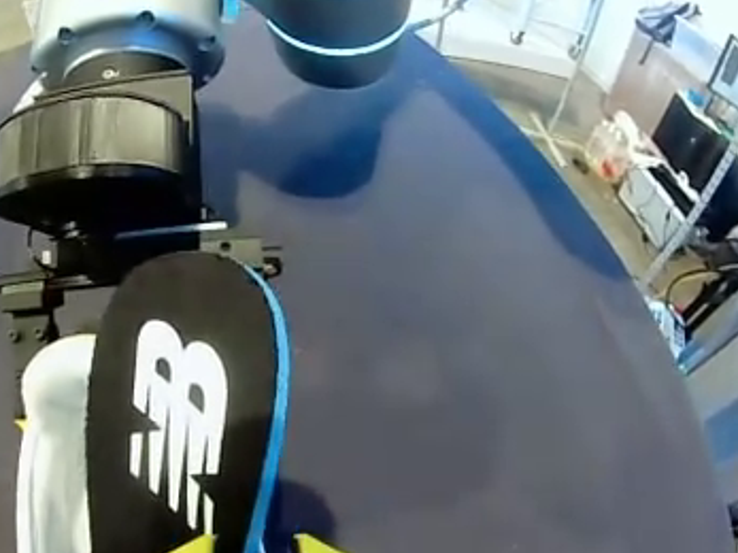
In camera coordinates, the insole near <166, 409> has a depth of 4 inches.
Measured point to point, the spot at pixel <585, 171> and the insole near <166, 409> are 92 inches apart.
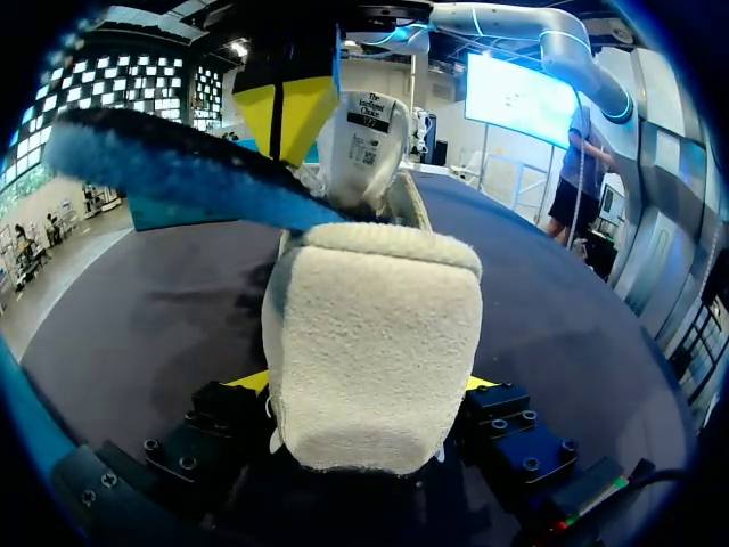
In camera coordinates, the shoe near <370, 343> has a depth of 2 inches.
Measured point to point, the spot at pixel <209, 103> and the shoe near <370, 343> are 295 inches apart.
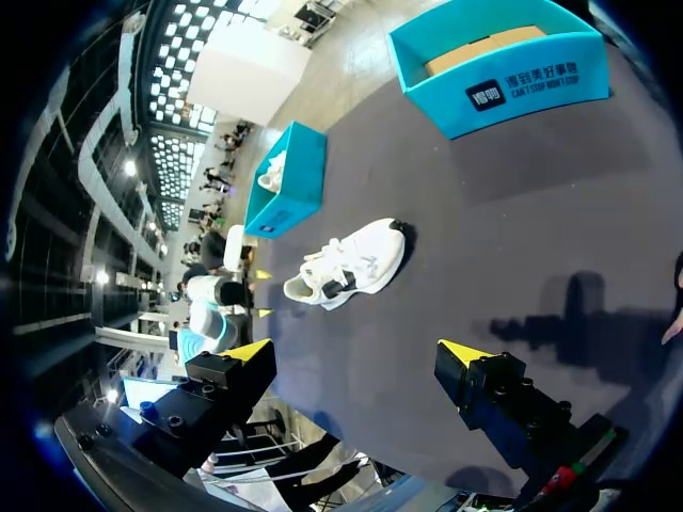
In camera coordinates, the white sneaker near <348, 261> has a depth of 15 inches.
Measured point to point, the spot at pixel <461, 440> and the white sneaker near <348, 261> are 15 inches apart.
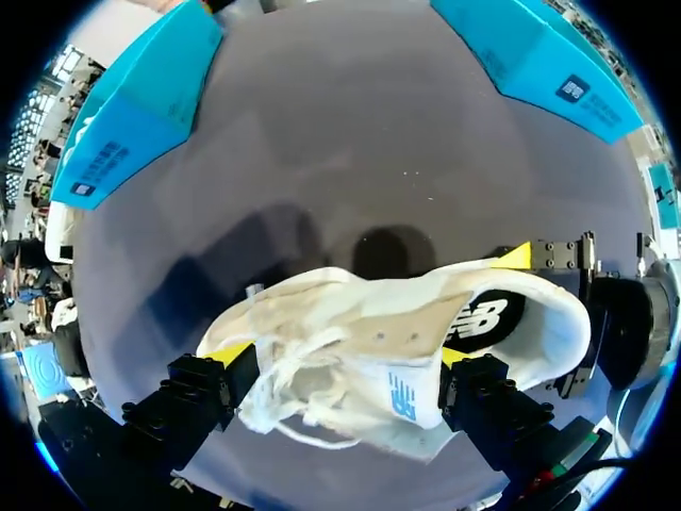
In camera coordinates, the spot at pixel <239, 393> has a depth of 3 inches.
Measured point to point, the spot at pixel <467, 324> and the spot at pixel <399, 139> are 7 inches apart.
